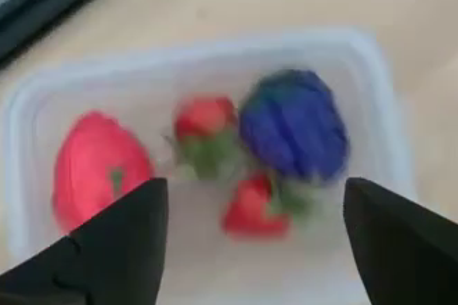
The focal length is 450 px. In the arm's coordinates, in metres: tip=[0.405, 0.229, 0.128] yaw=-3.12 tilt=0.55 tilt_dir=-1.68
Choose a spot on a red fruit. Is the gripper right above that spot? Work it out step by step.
Red fruit: pixel (251, 221)
Going straight down, the gripper lands at: (220, 206)
Error right in the picture ~ 0.012 m
Error up in the picture ~ -0.006 m
Picture right, in the arm's axes = (cos(yaw), sin(yaw)) = (cos(-3.12), sin(-3.12)) = (-1.000, -0.022)
Picture up, in the arm's axes = (-sin(yaw), cos(yaw)) = (0.022, -1.000)
Move = error right * picture right + error up * picture up = 0.012 * (-1.000, -0.022) + (-0.006) * (0.022, -1.000) = (-0.012, 0.006) m
Goal = tip + move = (0.405, 0.229) + (-0.012, 0.006) = (0.393, 0.235) m
Distance to move = sqrt((-0.012)**2 + 0.006**2) = 0.013 m
Lined up (within 0.02 m)? 0.013 < 0.02, so yes
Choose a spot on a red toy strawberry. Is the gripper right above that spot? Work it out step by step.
Red toy strawberry: pixel (205, 125)
Going straight down, the gripper lands at: (220, 206)
Error right in the picture ~ -0.009 m
Error up in the picture ~ 0.038 m
Picture right, in the arm's axes = (cos(yaw), sin(yaw)) = (cos(-3.12), sin(-3.12)) = (-1.000, -0.022)
Picture up, in the arm's axes = (-sin(yaw), cos(yaw)) = (0.022, -1.000)
Move = error right * picture right + error up * picture up = -0.009 * (-1.000, -0.022) + 0.038 * (0.022, -1.000) = (0.010, -0.038) m
Goal = tip + move = (0.405, 0.229) + (0.010, -0.038) = (0.415, 0.191) m
Distance to move = sqrt(0.010**2 + (-0.038)**2) = 0.039 m
Lined up (within 0.02 m)? 0.039 >= 0.02, so no
